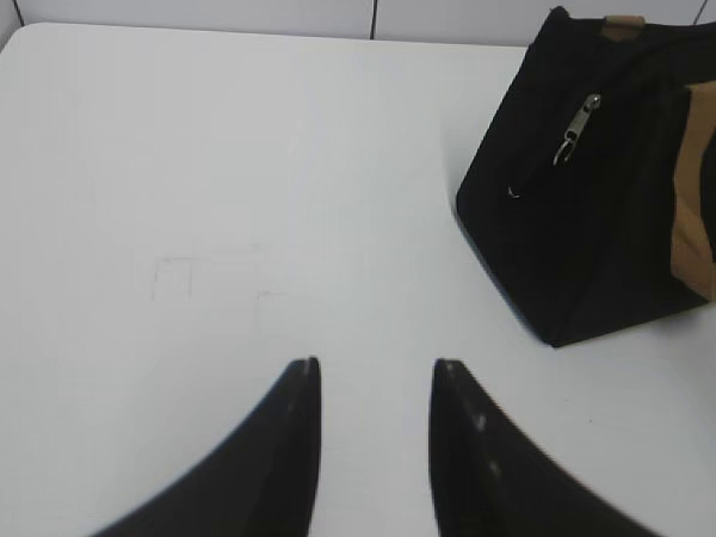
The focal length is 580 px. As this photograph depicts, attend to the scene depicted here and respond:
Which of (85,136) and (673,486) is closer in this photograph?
(673,486)

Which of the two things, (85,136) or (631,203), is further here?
(85,136)

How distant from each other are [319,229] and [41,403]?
233 millimetres

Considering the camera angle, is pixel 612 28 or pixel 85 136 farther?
pixel 85 136

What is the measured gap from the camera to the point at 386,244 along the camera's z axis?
48.4 cm

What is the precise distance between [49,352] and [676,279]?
42.3 centimetres

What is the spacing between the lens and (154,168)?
20.95 inches

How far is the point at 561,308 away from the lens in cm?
39.8

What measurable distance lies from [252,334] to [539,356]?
206mm

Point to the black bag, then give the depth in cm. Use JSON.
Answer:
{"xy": [603, 190], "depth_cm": 34.7}

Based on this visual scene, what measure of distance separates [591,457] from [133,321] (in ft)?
1.05

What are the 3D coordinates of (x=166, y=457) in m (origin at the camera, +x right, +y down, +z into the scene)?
(-0.116, 0.114, 0.364)

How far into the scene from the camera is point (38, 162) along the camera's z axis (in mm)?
530

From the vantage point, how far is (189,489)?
0.07 m

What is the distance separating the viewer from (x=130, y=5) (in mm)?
680

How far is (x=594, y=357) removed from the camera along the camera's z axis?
42.0 cm

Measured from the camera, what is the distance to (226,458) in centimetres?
8.2

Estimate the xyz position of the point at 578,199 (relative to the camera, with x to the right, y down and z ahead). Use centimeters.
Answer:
(13.8, -4.3, 36.5)
